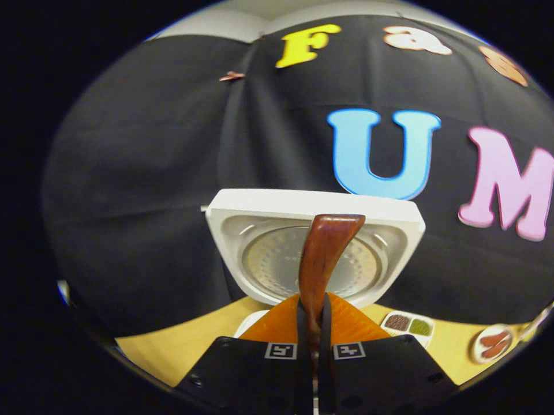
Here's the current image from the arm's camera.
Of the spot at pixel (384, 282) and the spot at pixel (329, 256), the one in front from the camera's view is the spot at pixel (329, 256).
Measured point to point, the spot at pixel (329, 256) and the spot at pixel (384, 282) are 16cm apart.
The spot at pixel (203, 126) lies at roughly 66cm from the camera.
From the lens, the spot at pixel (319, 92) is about 46cm away.
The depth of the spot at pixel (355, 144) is 45cm.
